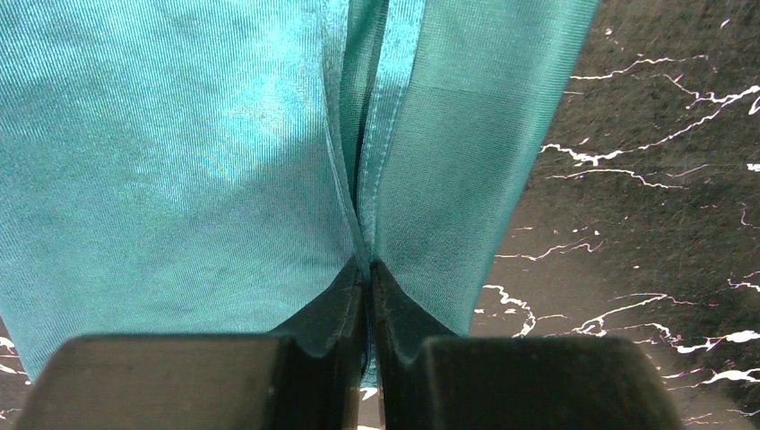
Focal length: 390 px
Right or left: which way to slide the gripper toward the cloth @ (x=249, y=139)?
left
